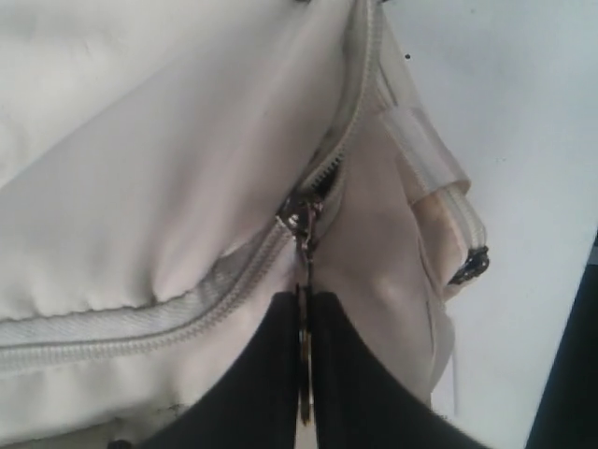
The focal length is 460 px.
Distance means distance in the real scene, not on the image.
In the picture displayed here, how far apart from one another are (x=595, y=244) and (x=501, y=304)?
0.084 meters

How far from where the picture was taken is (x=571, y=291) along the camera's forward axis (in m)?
0.313

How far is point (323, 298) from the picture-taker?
0.111 m

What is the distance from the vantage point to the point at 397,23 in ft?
1.206

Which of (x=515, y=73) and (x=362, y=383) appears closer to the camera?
(x=362, y=383)

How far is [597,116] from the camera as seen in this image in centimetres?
34.8

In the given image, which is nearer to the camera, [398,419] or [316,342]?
[398,419]

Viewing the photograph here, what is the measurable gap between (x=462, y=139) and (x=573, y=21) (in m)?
0.142

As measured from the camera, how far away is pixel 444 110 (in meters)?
0.348

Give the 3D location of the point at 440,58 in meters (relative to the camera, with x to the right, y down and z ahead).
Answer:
(0.111, -0.113, 0.359)

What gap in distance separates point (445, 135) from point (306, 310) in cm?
27.2

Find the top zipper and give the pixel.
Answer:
(350, 123)

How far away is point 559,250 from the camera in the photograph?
31.9cm

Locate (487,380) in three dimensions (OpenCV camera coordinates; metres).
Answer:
(0.121, 0.113, 0.296)

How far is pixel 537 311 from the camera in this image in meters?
0.308

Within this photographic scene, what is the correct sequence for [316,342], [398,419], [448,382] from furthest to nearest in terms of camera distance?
[448,382] → [316,342] → [398,419]

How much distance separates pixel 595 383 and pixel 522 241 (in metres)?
0.105

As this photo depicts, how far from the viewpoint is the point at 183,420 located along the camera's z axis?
0.066 meters

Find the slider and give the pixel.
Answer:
(301, 218)
